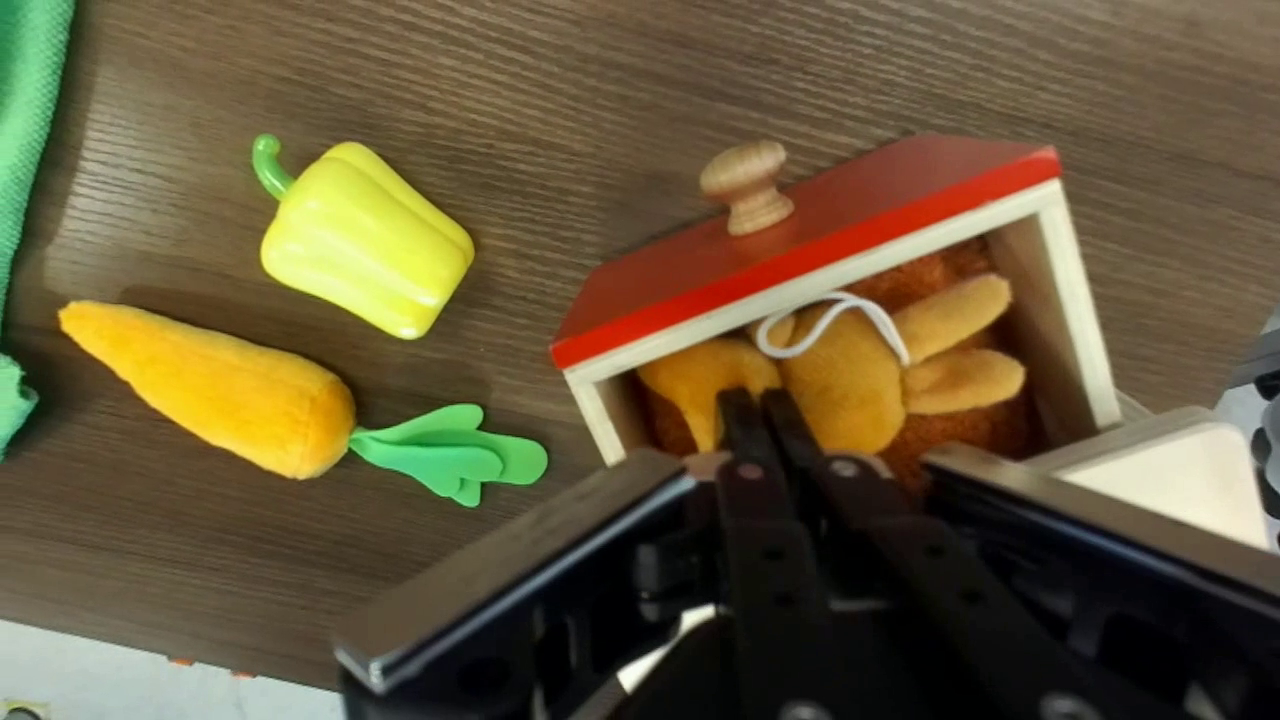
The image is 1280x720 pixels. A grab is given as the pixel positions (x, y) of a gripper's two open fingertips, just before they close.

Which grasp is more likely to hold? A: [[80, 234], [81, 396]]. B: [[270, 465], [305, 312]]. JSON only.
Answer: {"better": "B", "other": "slips"}

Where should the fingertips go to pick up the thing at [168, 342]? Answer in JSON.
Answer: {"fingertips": [[328, 485], [348, 329]]}

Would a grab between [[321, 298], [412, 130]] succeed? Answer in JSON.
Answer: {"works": true}

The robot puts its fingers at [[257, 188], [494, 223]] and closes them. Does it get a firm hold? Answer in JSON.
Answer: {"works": true}

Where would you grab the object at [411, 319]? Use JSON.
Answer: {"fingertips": [[340, 319], [423, 117]]}

